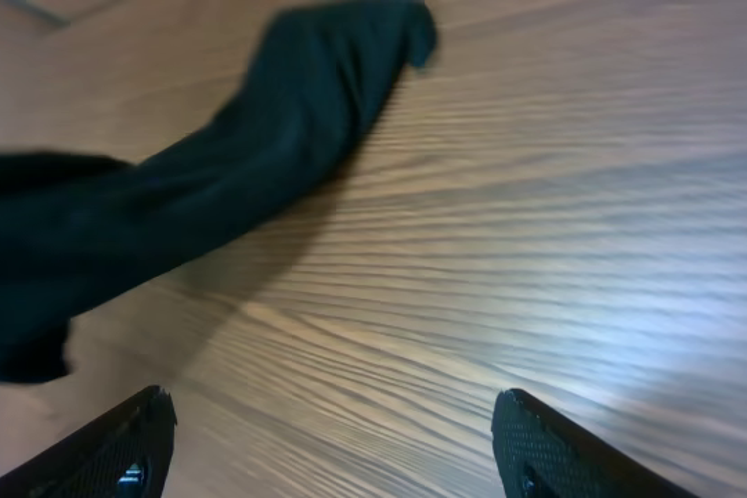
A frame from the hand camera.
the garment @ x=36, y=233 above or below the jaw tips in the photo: above
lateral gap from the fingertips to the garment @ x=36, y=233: left by 16.2 centimeters
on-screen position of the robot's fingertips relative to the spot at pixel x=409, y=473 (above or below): above
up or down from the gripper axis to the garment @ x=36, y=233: down
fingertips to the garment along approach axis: 15.1 centimeters
